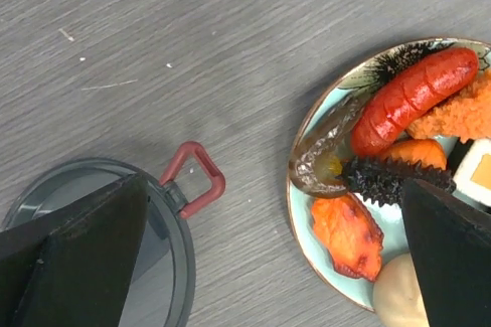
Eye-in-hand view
Is the 1 centimeter finger gap wide enough to fit the food?
A: Yes B: No

B

Compared to the dark top lid, does the food lie to the left or the right in this wrist-camera image?
A: right B: left

A

Toward the dark top lid in the image: is the food moved up or down?
A: down B: up

A

